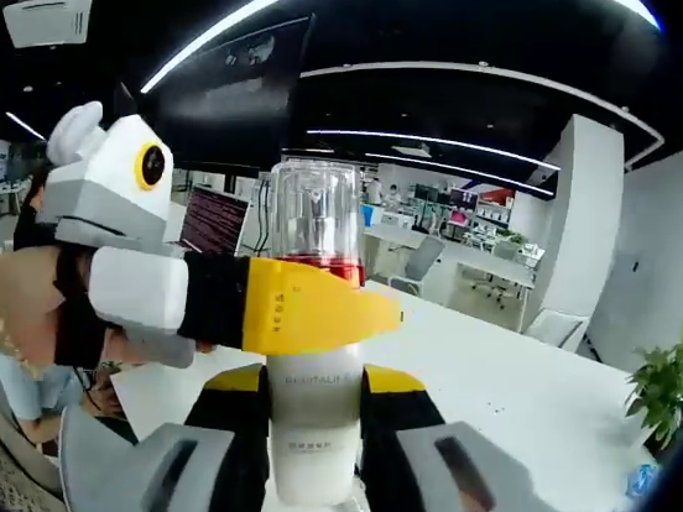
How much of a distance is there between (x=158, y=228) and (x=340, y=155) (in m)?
6.562

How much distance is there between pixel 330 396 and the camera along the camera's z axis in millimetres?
88

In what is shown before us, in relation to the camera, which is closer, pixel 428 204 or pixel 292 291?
pixel 292 291

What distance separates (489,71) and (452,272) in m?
2.017

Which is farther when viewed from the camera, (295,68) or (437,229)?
(437,229)

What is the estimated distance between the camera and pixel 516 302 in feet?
10.395

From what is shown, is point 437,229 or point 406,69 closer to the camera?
point 406,69

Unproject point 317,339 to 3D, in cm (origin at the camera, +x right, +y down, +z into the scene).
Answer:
(-0.7, 2.4, 7.1)

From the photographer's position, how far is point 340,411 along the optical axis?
0.088 metres

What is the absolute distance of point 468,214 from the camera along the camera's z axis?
4639 millimetres

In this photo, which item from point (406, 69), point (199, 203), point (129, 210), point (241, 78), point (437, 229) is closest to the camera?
point (129, 210)

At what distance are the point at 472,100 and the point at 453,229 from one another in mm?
2722

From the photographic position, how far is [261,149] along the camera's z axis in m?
0.414

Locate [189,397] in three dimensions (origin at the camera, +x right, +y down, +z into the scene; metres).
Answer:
(-0.301, 0.294, 0.407)

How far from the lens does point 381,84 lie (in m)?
3.006

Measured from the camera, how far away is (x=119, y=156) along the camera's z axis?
0.261 feet

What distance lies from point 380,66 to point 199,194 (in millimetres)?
2723

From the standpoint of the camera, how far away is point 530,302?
218.3cm

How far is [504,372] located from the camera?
25.89 inches

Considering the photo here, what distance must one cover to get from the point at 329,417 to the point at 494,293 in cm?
438.5

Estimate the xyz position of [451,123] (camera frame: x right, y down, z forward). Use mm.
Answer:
(1845, -2152, 3605)

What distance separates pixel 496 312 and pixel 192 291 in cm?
388.4

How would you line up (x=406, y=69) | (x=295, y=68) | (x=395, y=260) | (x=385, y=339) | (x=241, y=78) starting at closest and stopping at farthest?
(x=295, y=68) < (x=241, y=78) < (x=385, y=339) < (x=406, y=69) < (x=395, y=260)
